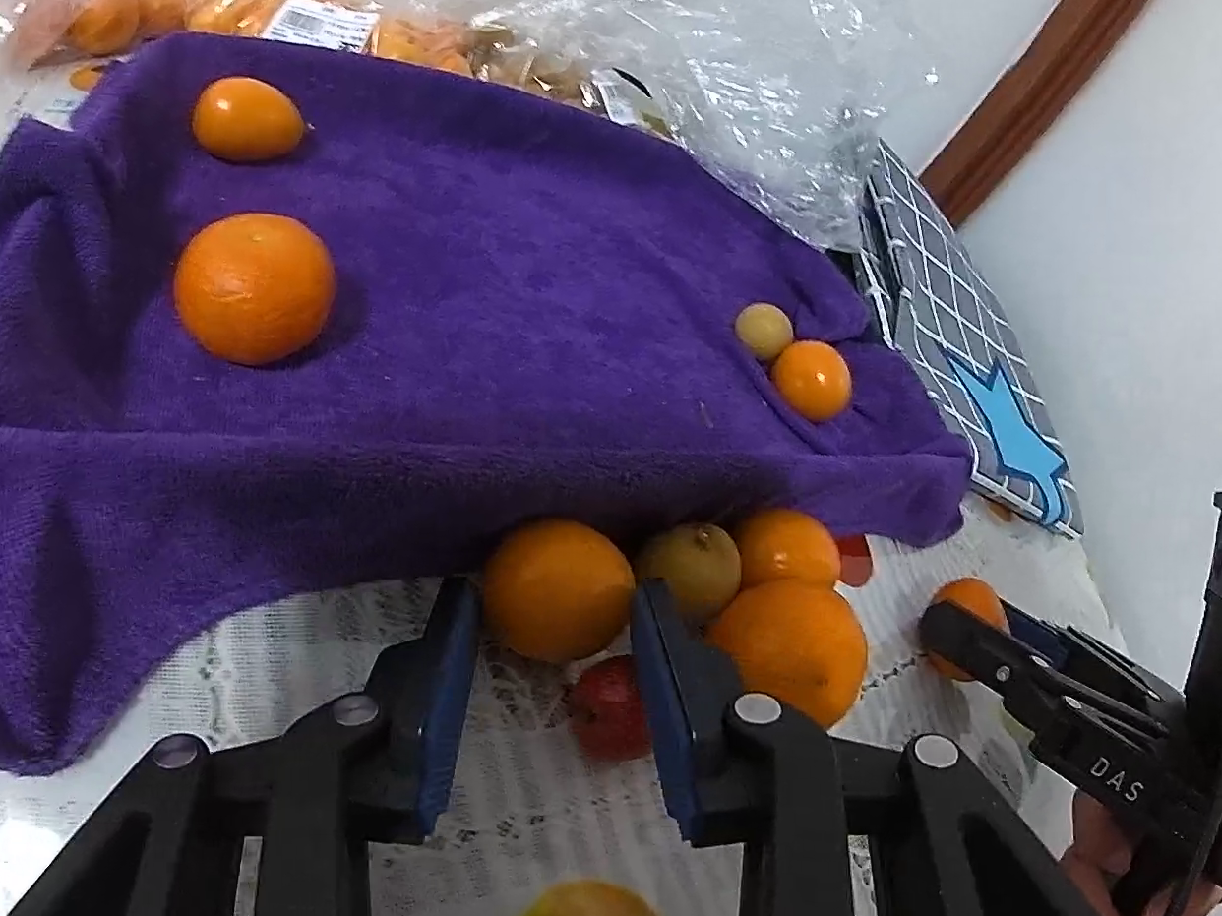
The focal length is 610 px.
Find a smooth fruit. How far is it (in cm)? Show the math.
Location: (560, 585)
Endpoints: (558, 519), (558, 662)
Apparent span = 662 - 519 = 143 px
Actual span ~ 3.0 cm
Distance from the camera = focal length * actual span / apparent span = 610 * 3.0 / 143 = 12.8 cm
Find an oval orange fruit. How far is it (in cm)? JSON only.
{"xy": [778, 541], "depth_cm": 15.6}
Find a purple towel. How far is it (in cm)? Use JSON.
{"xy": [526, 346], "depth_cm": 19.0}
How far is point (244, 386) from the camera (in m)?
0.136
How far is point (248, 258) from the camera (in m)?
0.123
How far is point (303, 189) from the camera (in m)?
0.193
